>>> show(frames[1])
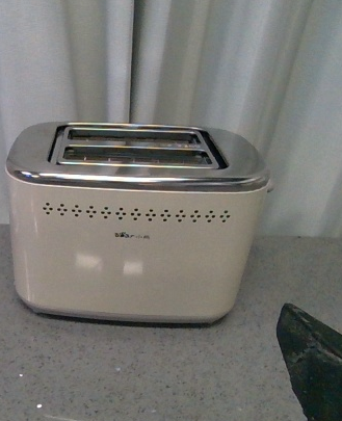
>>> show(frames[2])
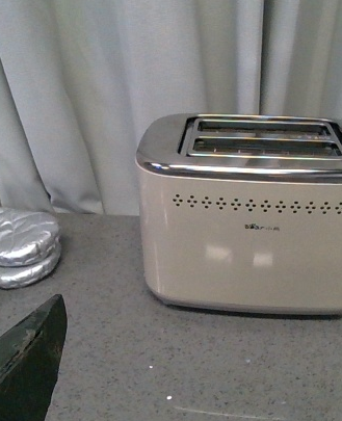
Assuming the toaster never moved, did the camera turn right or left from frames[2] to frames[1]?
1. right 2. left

1

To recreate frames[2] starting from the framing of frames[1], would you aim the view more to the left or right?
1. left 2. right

1

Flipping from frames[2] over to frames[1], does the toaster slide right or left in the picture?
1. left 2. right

1

